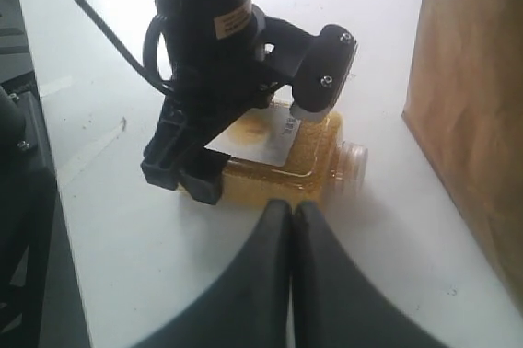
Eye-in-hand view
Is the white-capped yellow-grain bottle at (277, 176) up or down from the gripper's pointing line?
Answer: down
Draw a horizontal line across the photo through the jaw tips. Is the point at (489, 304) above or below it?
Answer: below
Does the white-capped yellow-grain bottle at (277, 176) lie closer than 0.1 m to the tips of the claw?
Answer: no
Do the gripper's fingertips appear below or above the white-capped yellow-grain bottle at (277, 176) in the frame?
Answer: below
